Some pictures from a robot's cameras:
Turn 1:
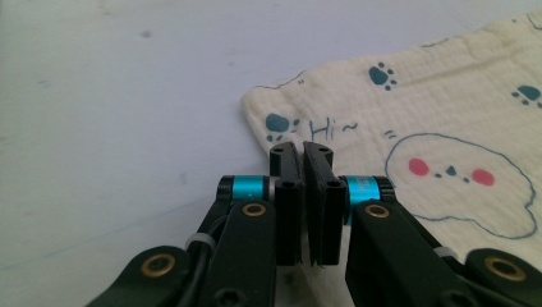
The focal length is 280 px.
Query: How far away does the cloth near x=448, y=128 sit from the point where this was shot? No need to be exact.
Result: The camera is 5 inches from the cloth near x=448, y=128.
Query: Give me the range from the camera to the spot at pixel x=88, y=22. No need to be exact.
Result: 7 inches from the camera.
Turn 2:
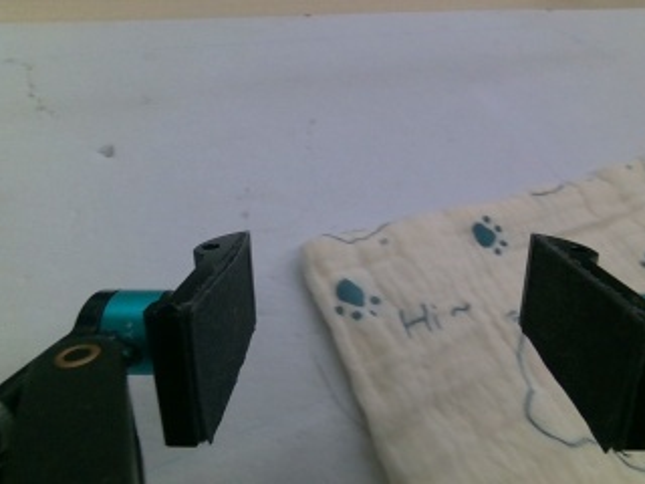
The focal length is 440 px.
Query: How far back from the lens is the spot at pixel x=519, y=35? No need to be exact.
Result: 11 inches from the camera.
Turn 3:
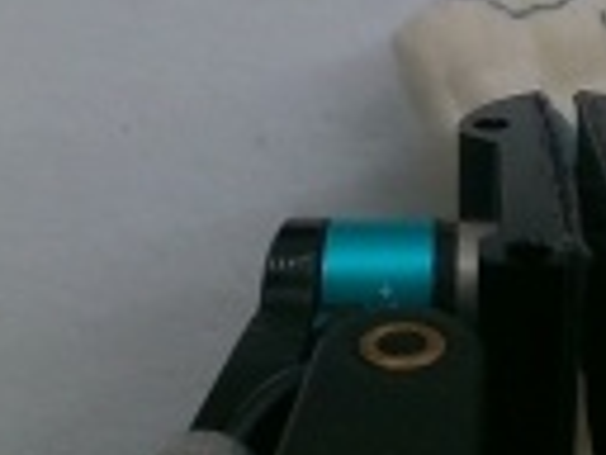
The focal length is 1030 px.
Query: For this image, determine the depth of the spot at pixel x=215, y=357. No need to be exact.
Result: Its depth is about 4 inches.
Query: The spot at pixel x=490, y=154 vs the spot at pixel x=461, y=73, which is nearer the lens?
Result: The spot at pixel x=490, y=154.
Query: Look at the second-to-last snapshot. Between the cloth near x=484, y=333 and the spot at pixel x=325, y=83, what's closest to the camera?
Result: The cloth near x=484, y=333 is nearer the lens.
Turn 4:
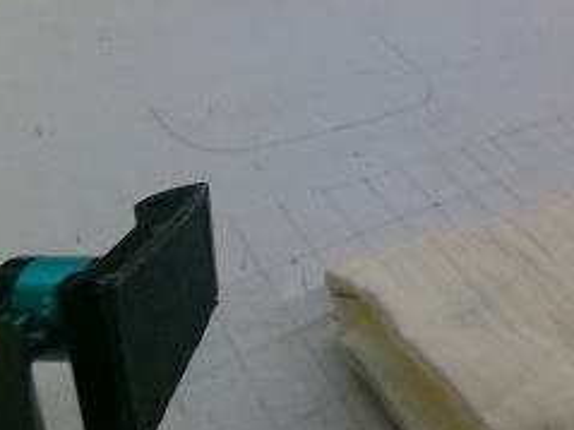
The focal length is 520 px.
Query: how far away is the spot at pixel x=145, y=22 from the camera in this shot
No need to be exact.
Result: 11 inches.
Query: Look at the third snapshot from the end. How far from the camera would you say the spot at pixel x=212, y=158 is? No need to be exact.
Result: About 7 inches from the camera.
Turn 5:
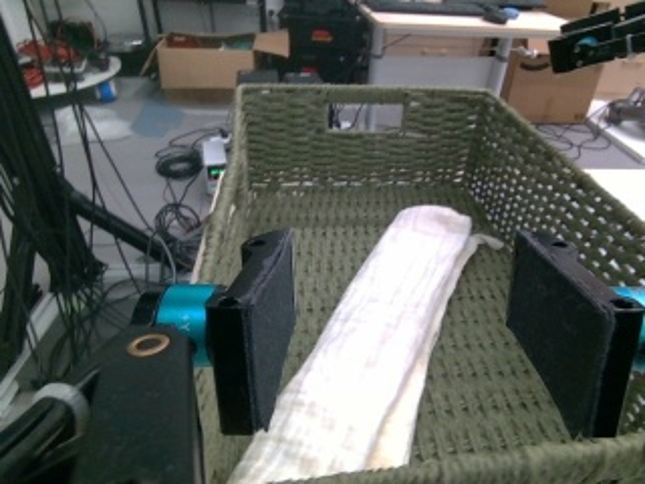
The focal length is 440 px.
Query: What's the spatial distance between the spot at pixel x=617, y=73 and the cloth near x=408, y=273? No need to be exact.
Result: 119 inches
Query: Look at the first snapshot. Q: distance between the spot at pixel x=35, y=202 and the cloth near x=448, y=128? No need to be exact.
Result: The distance is about 7 inches.
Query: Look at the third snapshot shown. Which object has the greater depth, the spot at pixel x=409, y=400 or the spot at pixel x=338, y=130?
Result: My answer is the spot at pixel x=338, y=130.
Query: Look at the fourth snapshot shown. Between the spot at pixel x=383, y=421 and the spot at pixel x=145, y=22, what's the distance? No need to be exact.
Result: I'd say 9 inches.
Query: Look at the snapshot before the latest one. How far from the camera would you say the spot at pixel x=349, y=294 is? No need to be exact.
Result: About 6 inches.
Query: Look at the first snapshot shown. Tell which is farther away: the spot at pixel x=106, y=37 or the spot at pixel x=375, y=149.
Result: Farther: the spot at pixel x=106, y=37
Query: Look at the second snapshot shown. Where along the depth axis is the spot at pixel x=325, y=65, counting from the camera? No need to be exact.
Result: Roughly 9 inches from the viewpoint.
